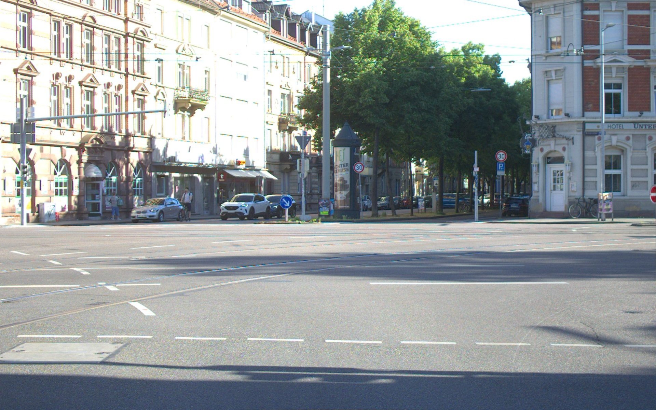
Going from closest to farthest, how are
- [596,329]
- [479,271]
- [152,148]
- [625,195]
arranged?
[596,329], [479,271], [625,195], [152,148]

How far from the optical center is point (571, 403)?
26.9 ft

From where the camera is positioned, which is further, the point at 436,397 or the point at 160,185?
the point at 160,185

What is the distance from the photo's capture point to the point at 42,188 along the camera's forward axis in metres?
62.9

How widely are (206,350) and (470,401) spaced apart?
2883 millimetres

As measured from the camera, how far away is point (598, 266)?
20.6 m

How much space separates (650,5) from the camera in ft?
189

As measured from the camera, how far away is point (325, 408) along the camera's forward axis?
7.79 m

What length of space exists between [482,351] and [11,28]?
52.5 m

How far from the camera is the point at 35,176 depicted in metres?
58.1

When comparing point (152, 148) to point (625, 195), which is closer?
point (625, 195)

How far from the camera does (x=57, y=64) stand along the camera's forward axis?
63.9 meters

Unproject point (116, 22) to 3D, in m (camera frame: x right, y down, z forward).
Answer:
(-12.71, -10.79, 71.05)

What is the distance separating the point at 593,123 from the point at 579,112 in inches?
34.9

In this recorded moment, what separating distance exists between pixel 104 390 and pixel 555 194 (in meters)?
52.8

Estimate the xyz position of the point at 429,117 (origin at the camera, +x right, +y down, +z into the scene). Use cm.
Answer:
(605, -483, 6833)

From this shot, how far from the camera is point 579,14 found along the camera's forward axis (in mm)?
57840

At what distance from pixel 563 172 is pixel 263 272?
42.5 meters

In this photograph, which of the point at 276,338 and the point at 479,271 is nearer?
the point at 276,338

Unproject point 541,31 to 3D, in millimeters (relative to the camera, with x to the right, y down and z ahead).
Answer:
(11026, -8608, 59826)

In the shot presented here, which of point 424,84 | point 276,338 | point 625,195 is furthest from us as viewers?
point 424,84

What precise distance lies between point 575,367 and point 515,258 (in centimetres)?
1290

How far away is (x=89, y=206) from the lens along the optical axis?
67537mm
